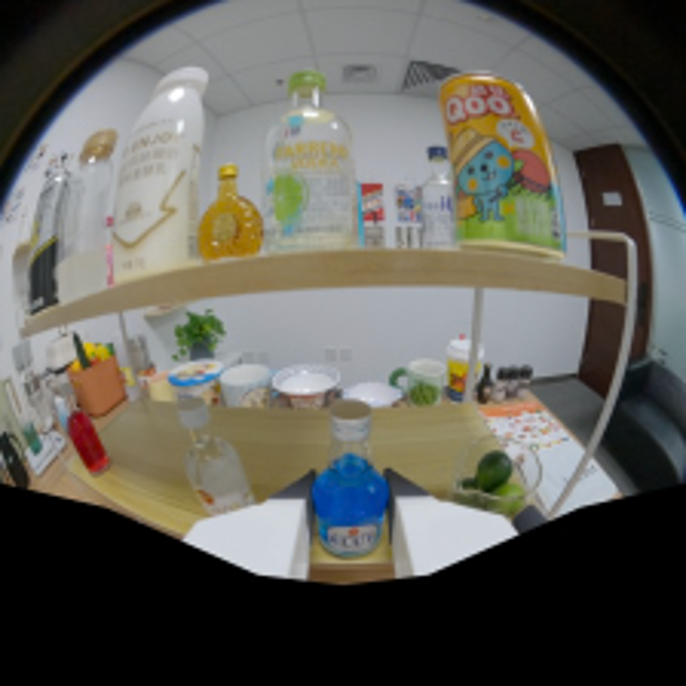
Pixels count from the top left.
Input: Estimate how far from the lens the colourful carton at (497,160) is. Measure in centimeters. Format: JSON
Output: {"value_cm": 6.8}
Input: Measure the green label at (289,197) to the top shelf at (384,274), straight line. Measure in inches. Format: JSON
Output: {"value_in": 1.8}
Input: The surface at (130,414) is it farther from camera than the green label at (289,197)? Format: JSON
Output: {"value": true}
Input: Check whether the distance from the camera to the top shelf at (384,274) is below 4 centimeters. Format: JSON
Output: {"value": false}
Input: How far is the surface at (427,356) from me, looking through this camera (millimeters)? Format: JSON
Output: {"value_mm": 2043}
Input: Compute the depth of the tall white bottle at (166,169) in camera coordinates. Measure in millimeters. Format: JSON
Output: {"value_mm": 84}
